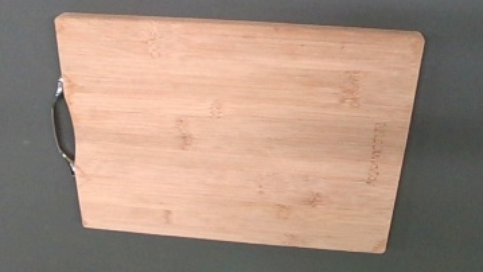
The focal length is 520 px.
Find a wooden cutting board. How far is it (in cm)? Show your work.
Location: (237, 132)
Endpoints: (72, 122), (405, 143)
Apparent span = √((405 - 72)² + (143 - 122)²) = 334 px
Physical span ≈ 32.5 cm
Depth = focal length · physical span / apparent span = 520 · 32.5 / 334 = 50.6 cm
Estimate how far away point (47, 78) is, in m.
0.513
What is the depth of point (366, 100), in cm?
47.5
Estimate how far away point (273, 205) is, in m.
0.537
